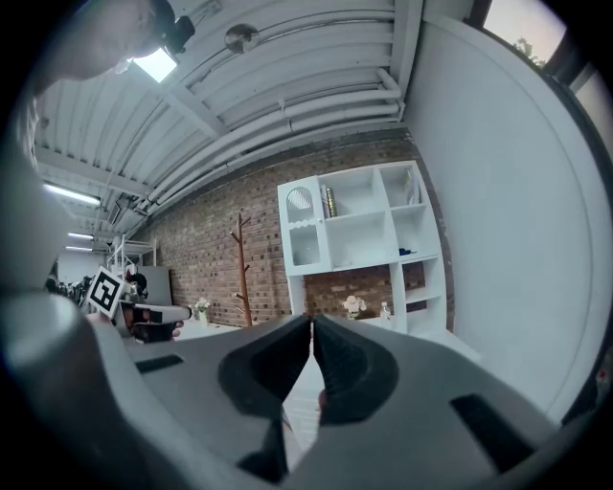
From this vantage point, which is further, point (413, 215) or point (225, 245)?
point (225, 245)

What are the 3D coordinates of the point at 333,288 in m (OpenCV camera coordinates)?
(0.191, 0.371, 1.150)

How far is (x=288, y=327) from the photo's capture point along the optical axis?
0.09 m

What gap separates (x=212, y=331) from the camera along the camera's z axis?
116.3cm

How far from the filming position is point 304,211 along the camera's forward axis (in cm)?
93.5

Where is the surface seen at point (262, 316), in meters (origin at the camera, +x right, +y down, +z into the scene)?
(-0.462, 0.706, 1.277)

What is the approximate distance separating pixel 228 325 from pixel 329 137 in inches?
91.07

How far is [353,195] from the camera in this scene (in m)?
1.11

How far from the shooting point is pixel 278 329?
8.1cm

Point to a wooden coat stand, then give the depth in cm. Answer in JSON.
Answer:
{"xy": [241, 274], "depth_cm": 90.1}

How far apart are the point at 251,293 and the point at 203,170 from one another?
1510mm

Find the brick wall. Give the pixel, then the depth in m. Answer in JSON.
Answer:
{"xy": [206, 248], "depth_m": 1.542}

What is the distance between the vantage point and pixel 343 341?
0.235 feet

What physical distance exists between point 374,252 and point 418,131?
125.7 cm

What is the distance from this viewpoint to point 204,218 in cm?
160.7

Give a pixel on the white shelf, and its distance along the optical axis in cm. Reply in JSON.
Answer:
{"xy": [355, 229], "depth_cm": 108.0}

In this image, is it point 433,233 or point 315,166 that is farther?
point 315,166

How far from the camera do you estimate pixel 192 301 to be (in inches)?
60.71

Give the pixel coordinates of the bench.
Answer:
(435,338)

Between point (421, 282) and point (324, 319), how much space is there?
49.95 inches

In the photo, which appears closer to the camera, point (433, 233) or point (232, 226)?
point (433, 233)
